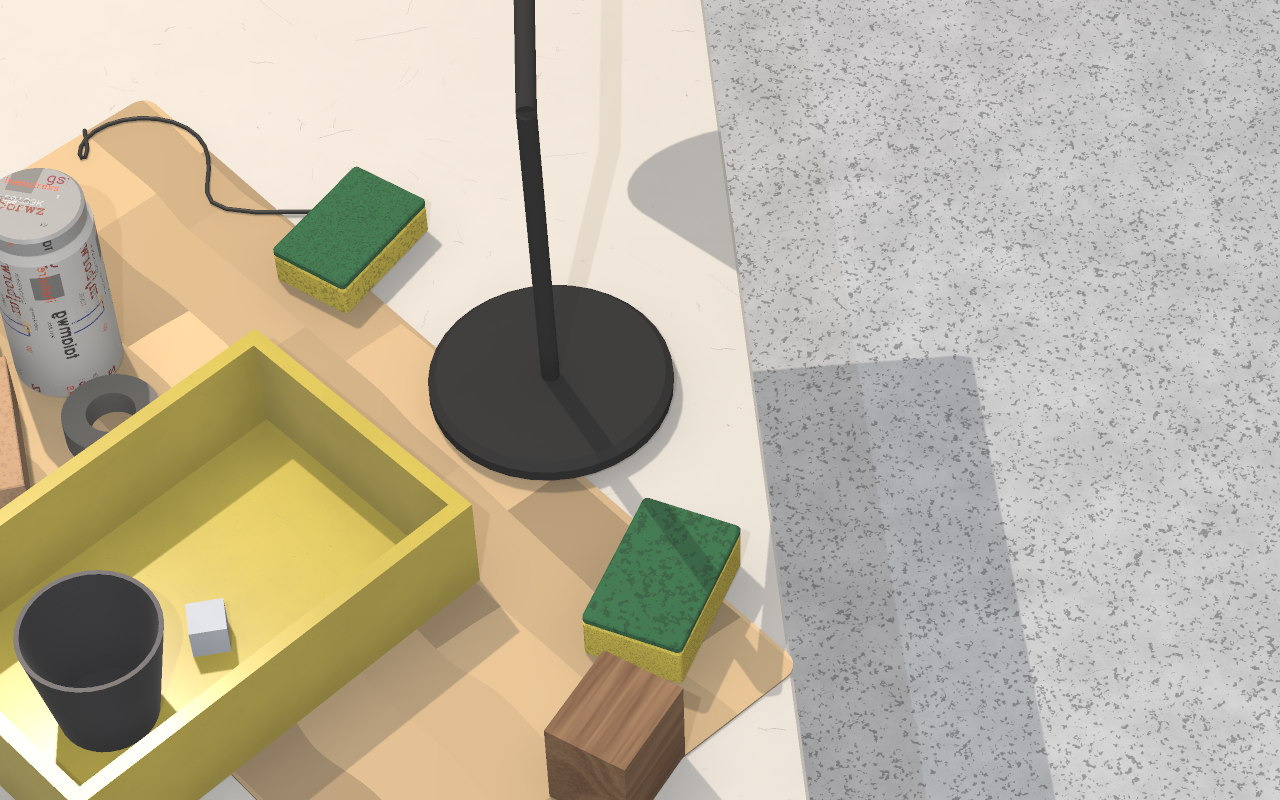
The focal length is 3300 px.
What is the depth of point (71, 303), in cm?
206.3
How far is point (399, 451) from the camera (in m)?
2.000
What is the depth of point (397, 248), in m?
2.190
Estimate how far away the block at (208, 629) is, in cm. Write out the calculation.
Actual size: about 3.2 cm
Opposite edges: (204, 601), (212, 653)
Size in the image = sqrt((212 - 204)^2 + (653 - 601)^2) = 53 px
Depth = focal length * actual size / size in the image = 3300 * 3.2 / 53 = 199.2 cm
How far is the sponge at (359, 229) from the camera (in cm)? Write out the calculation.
Actual size: about 9.6 cm
Opposite edges: (301, 290), (399, 188)
Size in the image = sqrt((399 - 301)^2 + (290 - 188)^2) = 141 px
Depth = focal length * actual size / size in the image = 3300 * 9.6 / 141 = 224.7 cm
